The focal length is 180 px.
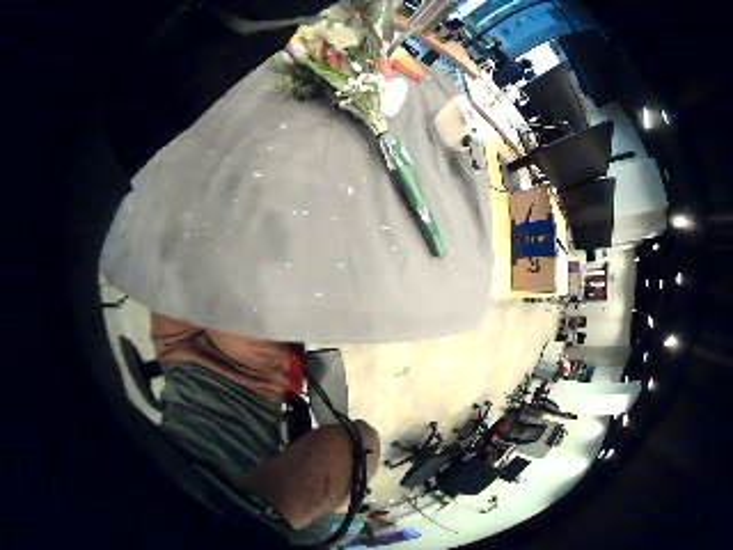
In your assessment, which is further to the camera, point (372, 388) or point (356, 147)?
point (372, 388)

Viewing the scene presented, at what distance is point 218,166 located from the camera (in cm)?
16.3

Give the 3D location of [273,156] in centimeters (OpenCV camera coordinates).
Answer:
(-12.6, -12.3, 19.6)

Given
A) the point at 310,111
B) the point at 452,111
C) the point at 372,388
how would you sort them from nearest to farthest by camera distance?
the point at 310,111 < the point at 452,111 < the point at 372,388

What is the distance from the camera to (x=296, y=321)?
0.199 meters

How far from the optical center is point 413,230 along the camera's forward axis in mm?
291

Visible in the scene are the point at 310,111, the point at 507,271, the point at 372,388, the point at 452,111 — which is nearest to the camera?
the point at 310,111

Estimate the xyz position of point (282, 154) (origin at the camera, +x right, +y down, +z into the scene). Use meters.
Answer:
(-0.116, -0.128, 0.202)

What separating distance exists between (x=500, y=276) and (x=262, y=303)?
24.77 inches

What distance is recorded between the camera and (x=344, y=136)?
0.802ft

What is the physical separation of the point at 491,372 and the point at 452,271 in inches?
89.94

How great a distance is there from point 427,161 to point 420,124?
0.097m

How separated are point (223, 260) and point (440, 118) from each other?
1.559ft

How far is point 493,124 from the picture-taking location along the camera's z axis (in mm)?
631

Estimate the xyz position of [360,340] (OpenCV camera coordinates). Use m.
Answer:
(-0.013, 0.128, 0.234)

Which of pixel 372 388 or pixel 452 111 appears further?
pixel 372 388

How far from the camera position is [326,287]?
0.220 meters

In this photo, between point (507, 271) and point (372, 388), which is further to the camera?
point (372, 388)

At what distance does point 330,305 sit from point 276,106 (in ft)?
0.994

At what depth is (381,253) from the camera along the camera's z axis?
260mm

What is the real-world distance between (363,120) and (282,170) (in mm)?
167

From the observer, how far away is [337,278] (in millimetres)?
228

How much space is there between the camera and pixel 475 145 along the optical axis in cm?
30.6
